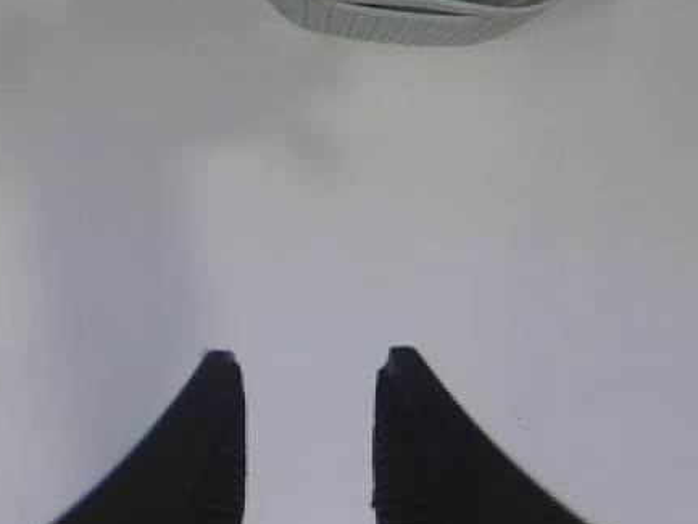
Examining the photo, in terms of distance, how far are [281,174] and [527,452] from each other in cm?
18.6

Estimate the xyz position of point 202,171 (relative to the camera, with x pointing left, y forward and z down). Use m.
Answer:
(0.075, 0.397, -0.046)

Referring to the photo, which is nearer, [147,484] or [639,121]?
[147,484]

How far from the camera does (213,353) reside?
394mm

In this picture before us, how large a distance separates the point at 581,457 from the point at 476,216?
0.428 feet

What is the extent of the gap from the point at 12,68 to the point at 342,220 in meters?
0.184

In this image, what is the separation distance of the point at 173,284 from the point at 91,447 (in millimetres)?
87

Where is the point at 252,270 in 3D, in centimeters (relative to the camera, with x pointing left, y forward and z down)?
(4.9, 39.8, 0.4)

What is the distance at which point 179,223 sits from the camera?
39.5 centimetres

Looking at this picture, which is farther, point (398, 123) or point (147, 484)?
point (398, 123)

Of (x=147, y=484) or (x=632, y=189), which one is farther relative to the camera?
(x=632, y=189)

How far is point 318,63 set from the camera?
0.405 meters

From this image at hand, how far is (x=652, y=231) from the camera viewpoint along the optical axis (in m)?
0.420

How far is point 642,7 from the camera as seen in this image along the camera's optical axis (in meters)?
0.423

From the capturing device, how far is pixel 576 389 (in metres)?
0.413

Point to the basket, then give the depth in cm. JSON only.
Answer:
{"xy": [352, 7], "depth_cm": 32.9}

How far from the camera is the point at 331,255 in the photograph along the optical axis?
1.320 ft

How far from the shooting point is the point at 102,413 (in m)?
0.389
